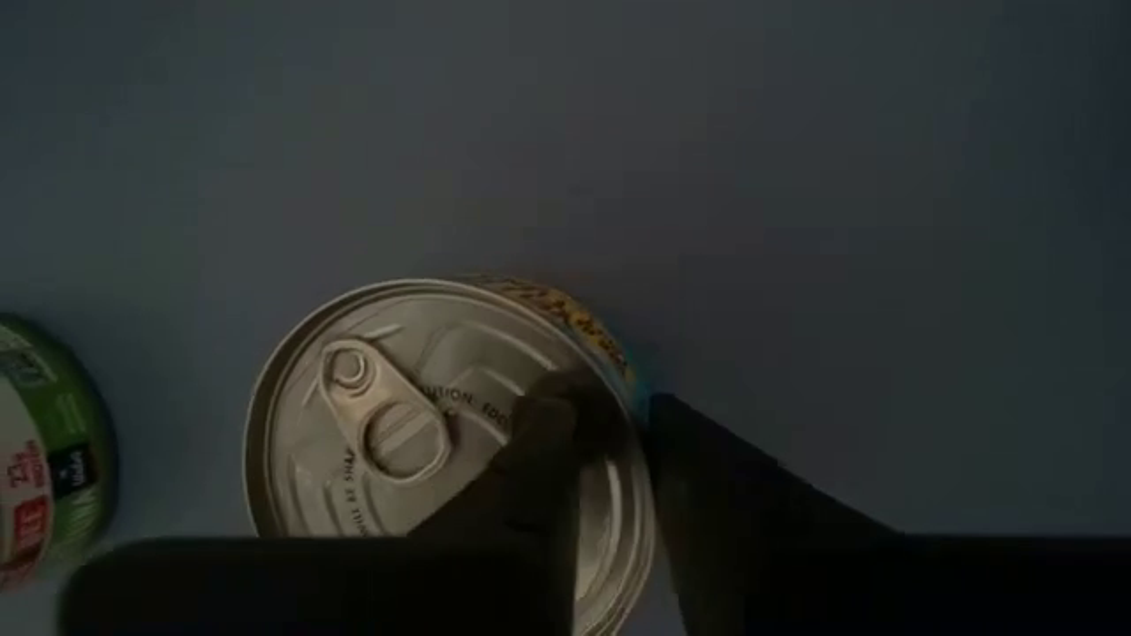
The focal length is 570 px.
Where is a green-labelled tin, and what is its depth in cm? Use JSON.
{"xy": [45, 444], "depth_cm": 15.5}
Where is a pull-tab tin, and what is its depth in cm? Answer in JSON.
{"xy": [442, 444], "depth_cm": 10.2}
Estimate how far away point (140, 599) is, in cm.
3.6
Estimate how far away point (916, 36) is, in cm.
10.7
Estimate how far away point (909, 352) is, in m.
0.118
